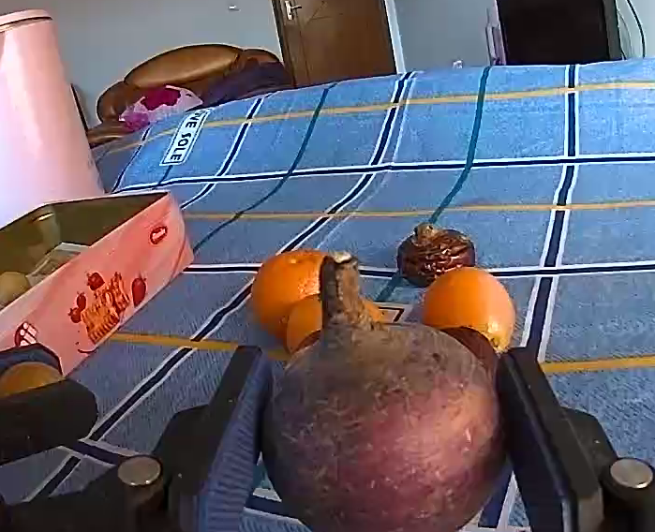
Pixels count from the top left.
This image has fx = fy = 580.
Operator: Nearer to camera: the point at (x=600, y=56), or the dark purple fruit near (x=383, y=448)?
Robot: I'd say the dark purple fruit near (x=383, y=448).
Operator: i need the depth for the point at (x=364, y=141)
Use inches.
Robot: The point at (x=364, y=141) sits about 18.9 in away.
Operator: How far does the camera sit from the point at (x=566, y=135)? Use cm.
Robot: It's 40.0 cm away.
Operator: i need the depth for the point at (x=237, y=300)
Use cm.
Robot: Around 30.6 cm.
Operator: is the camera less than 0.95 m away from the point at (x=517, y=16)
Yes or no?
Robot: no
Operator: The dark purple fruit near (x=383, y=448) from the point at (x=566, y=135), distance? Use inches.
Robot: Roughly 14.8 in.
